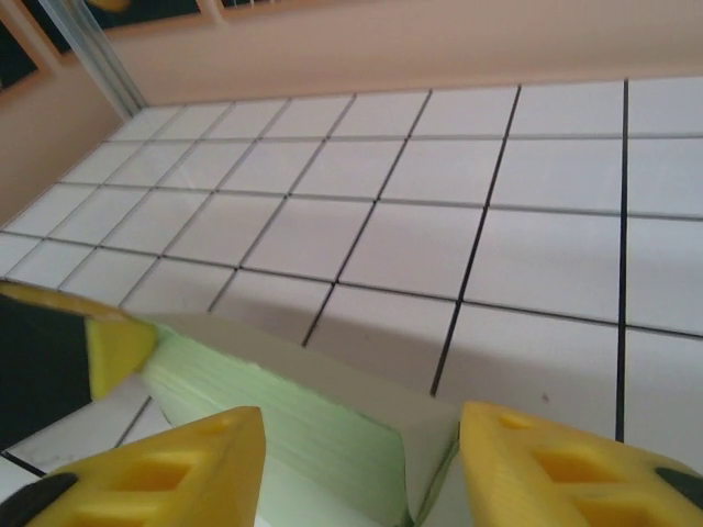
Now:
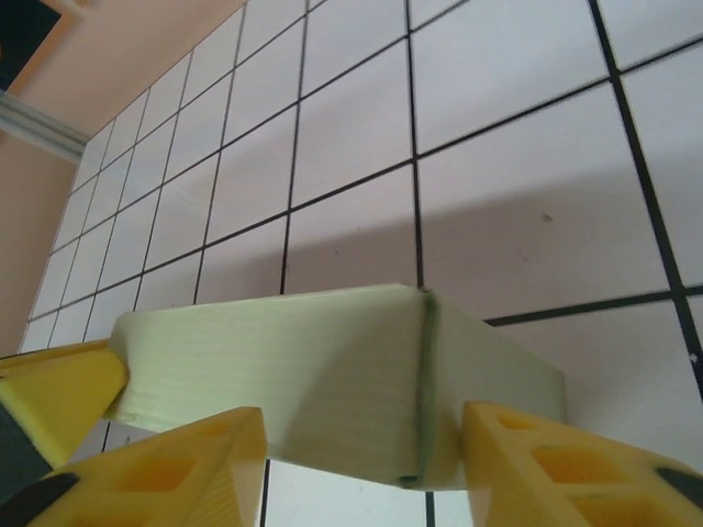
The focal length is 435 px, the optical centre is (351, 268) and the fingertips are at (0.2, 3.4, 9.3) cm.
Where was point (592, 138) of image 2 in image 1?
[595, 356]
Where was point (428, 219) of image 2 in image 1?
[455, 350]
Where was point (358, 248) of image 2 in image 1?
[387, 344]
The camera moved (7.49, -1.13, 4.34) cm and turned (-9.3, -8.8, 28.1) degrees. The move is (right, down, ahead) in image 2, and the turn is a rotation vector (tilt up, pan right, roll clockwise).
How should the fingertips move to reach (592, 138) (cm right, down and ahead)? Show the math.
Match in image 1: (595, 356)
Lens distortion: small
Without the rotation = (595, 356) rotated by (9.3, 8.8, -28.1) degrees = (688, 137)
Shift in x = 688 - 592 = 96 px
Pixels from centre = 688 - 351 = 337 px
Depth = (focal length × move right - pixels from centre × move ahead) / shift = (435 × 7.49 - 337 × 4.34) / 96 = (3258.15 - 1462.58) / 96 = 1795.57 / 96 = 18.7 cm
Right of the camera = (x - centre x) × depth / focal length = (592 - 351) × 18.7 / 435 = 10.4 cm
Down from the camera = (y - centre y) × depth / focal length = (138 - 268) × 18.7 / 435 = -5.6 cm
From the fingertips = (right, down, depth) - fingertips = (10.4, -5.6, 18.7) - (0.2, 3.4, 9.3) = (10.2, -9.0, 9.4) cm
Between the fingers? no
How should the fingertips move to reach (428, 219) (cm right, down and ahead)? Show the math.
Match in image 1: (455, 350)
Lens distortion: small
Without the rotation = (455, 350) rotated by (9.3, 8.8, -28.1) degrees = (536, 206)
Shift in x = 536 - 428 = 108 px
Pixels from centre = 536 - 351 = 185 px
Depth = (focal length × move right - pixels from centre × move ahead) / shift = (435 × 7.49 - 185 × 4.34) / 108 = (3258.15 - 802.9) / 108 = 2455.25 / 108 = 22.7 cm
Right of the camera = (x - centre x) × depth / focal length = (428 - 351) × 22.7 / 435 = 4.0 cm
Down from the camera = (y - centre y) × depth / focal length = (219 - 268) × 22.7 / 435 = -2.6 cm
From the fingertips = (right, down, depth) - fingertips = (4.0, -2.6, 22.7) - (0.2, 3.4, 9.3) = (3.8, -6.0, 13.4) cm
Between the fingers? no
